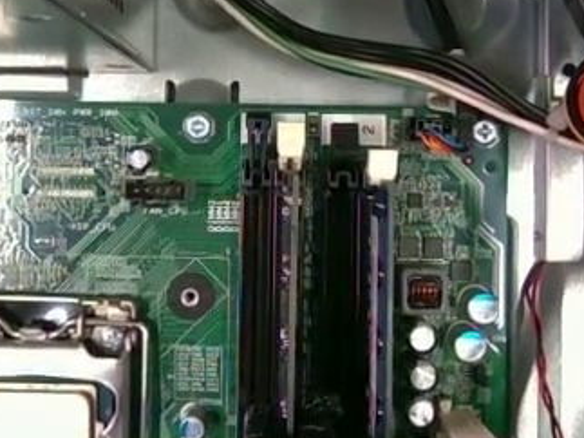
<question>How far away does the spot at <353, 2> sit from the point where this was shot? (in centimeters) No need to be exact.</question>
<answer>19 cm</answer>
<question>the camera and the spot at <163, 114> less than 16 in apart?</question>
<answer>yes</answer>
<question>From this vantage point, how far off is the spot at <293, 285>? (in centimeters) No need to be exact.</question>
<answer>17 cm</answer>
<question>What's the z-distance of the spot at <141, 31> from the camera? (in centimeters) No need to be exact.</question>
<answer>17 cm</answer>
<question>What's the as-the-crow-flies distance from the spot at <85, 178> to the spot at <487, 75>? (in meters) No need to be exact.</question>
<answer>0.11 m</answer>
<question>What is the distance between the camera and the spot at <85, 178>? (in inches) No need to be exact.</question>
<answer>7 in</answer>
